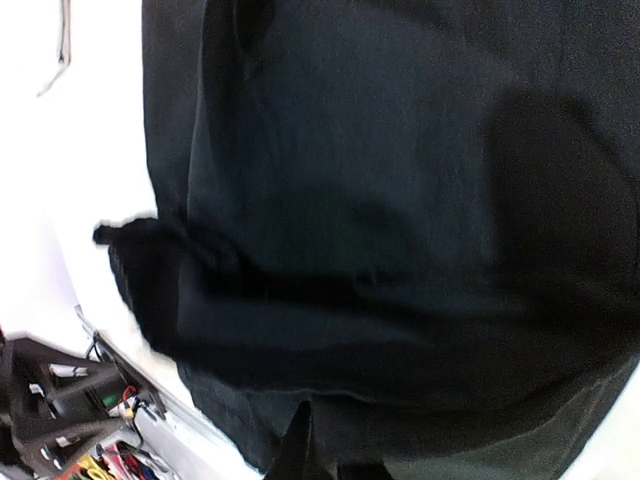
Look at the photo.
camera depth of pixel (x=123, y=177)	24.7cm
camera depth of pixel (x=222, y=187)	13.9cm
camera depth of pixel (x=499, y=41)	7.9cm
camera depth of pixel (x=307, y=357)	12.3cm
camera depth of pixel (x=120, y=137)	23.3cm
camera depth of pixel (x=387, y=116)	10.2cm
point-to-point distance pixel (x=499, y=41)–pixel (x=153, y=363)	43.0cm
